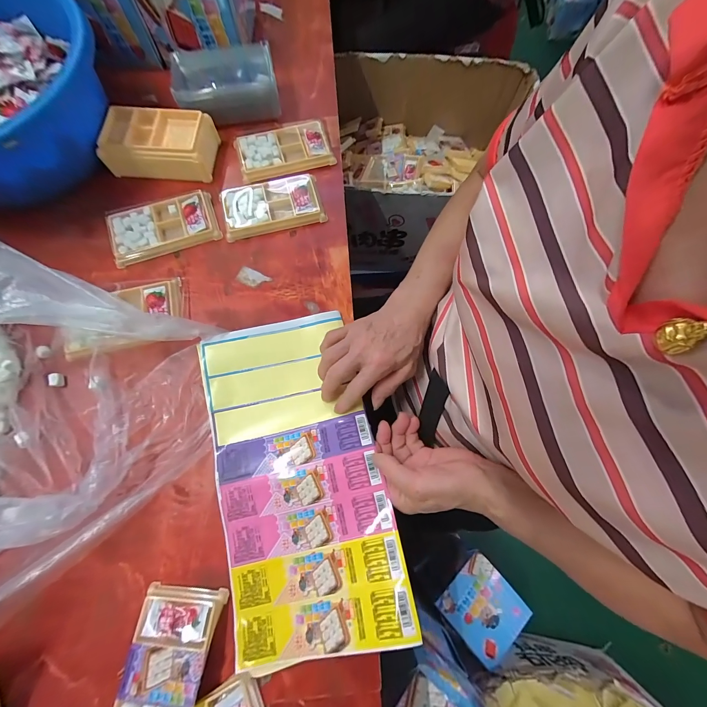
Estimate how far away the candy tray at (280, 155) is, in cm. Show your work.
Opposite edges: (239, 161), (328, 141)
Actual size ≈ 13.5 cm
Size in pixels = sqrt((328 - 239)^2 + (161 - 141)^2) = 91 px
Focal length ≈ 300 px
Distance = focal length * actual size / size in pixels = 300 * 13.5 / 91 = 44.5 cm
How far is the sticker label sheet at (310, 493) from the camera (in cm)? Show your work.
Opposite edges: (263, 325), (327, 659)
Actual size ≈ 36.3 cm
Size in pixels = sqrt((327 - 263)^2 + (659 - 325)^2) = 340 px
Distance = focal length * actual size / size in pixels = 300 * 36.3 / 340 = 32.0 cm
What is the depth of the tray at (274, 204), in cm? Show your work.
Opposite edges: (224, 216), (319, 196)
Actual size ≈ 13.4 cm
Size in pixels = sqrt((319 - 224)^2 + (216 - 196)^2) = 97 px
Distance = focal length * actual size / size in pixels = 300 * 13.4 / 97 = 41.4 cm
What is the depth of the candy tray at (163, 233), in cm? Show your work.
Opposite edges: (110, 242), (214, 212)
Actual size ≈ 14.8 cm
Size in pixels = sqrt((214 - 110)^2 + (242 - 212)^2) = 108 px
Distance = focal length * actual size / size in pixels = 300 * 14.8 / 108 = 41.1 cm
